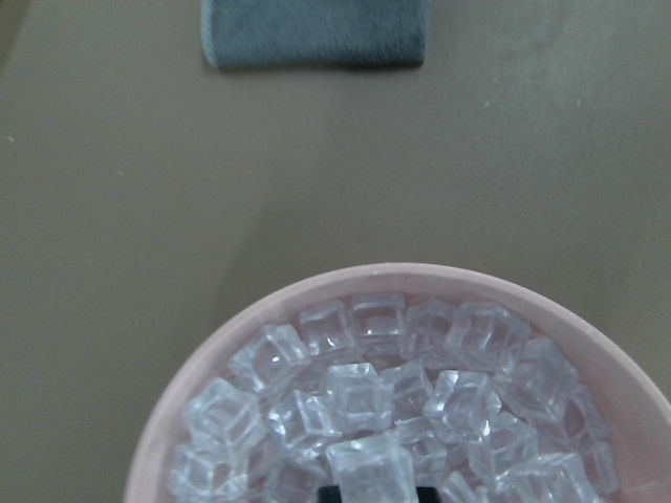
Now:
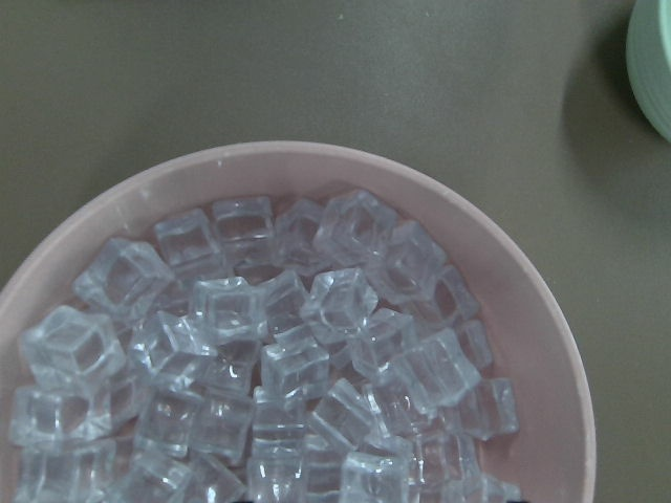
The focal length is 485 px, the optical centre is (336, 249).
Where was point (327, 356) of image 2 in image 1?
[445, 453]
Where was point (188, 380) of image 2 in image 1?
[313, 454]
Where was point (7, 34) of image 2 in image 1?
[189, 113]
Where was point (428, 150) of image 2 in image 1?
[567, 240]
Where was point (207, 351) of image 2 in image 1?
[332, 429]
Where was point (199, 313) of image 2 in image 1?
[330, 392]
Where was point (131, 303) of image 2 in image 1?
[275, 383]
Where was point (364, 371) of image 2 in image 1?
[480, 473]
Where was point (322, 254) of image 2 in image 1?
[450, 355]
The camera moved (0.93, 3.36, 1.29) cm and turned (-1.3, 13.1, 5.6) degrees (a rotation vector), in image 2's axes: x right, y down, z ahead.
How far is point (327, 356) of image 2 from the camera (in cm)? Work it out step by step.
Match in image 1: (445, 453)
Lens distortion: small
Without the rotation = (445, 453) rotated by (1.3, -13.1, -5.6) degrees = (350, 429)
Shift in y = 429 − 356 = 73 px
Pixels from centre = 429 − 249 = 180 px
Depth = (focal length × move down − pixels from centre × move ahead) ÷ shift = (485 × 3.36 − 180 × 1.29) ÷ 73 = (1629.6 − 232.2) ÷ 73 = 1397.4 ÷ 73 = 19.1 cm
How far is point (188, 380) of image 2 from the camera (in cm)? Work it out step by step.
Match in image 1: (313, 454)
Lens distortion: small
Without the rotation = (313, 454) rotated by (1.3, -13.1, -5.6) degrees = (220, 454)
Shift in y = 454 − 380 = 74 px
Pixels from centre = 454 − 249 = 205 px
Depth = (focal length × move down − pixels from centre × move ahead) ÷ shift = (485 × 3.36 − 205 × 1.29) ÷ 74 = (1629.6 − 264.45) ÷ 74 = 1365.15 ÷ 74 = 18.4 cm
